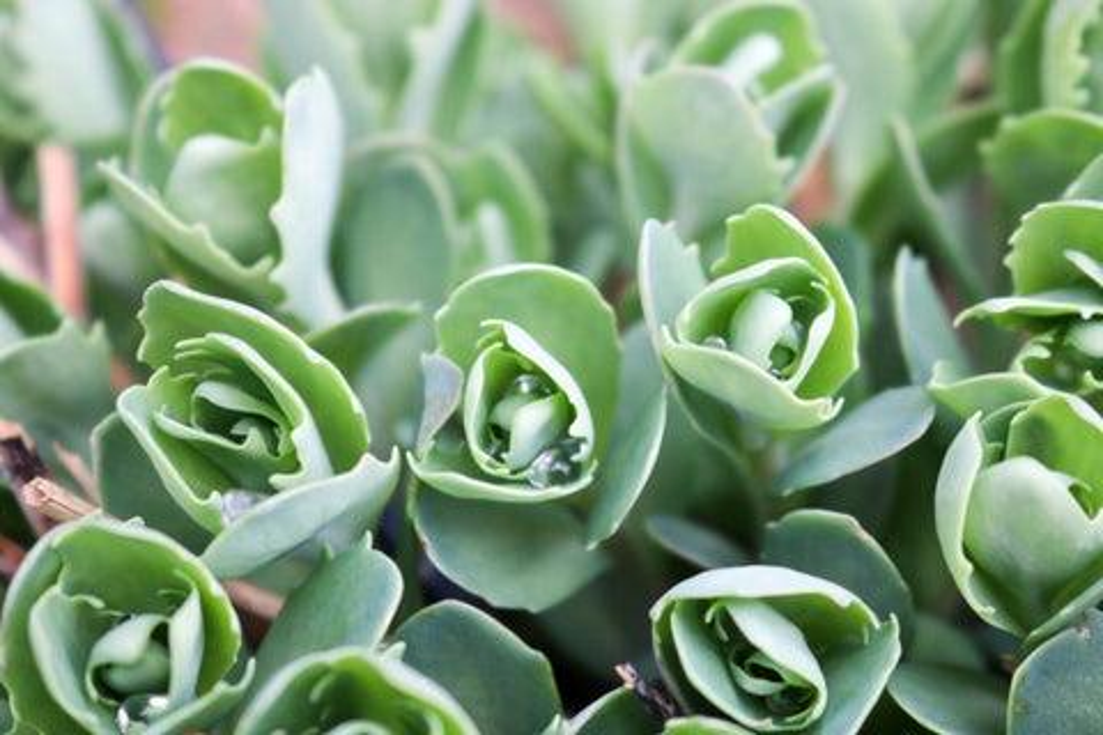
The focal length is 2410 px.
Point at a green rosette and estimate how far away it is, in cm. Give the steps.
Location: (529, 435)
Edges: (515, 605), (543, 269)
Size in the image = sqrt((543 - 515)^2 + (605 - 269)^2) = 337 px
True size ≈ 4.0 cm
Depth = focal length * true size / size in the image = 2410 * 4.0 / 337 = 28.6 cm
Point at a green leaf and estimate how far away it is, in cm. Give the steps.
Location: (309, 200)
Edges: (306, 322), (315, 70)
Size in the image = sqrt((315 - 306)^2 + (322 - 70)^2) = 252 px
True size ≈ 3.1 cm
Depth = focal length * true size / size in the image = 2410 * 3.1 / 252 = 29.6 cm
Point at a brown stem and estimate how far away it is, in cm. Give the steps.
Location: (60, 226)
Edges: (54, 145), (70, 313)
Size in the image = sqrt((70 - 54)^2 + (313 - 145)^2) = 169 px
True size ≈ 2.5 cm
Depth = focal length * true size / size in the image = 2410 * 2.5 / 169 = 35.7 cm
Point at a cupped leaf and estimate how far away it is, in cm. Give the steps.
Location: (506, 550)
Edges: (414, 522), (603, 570)
Size in the image = sqrt((603 - 414)^2 + (570 - 522)^2) = 195 px
True size ≈ 2.3 cm
Depth = focal length * true size / size in the image = 2410 * 2.3 / 195 = 28.4 cm
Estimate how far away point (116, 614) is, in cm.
27.1
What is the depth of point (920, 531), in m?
0.314
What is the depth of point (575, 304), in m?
0.285
